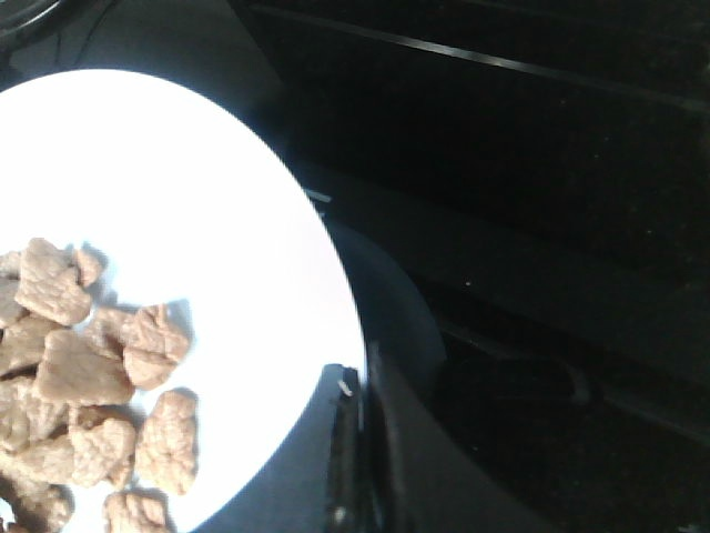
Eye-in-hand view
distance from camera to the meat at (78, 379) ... 14.1 centimetres.
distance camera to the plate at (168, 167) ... 13.6 centimetres.
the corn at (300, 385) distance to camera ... No corn in view.
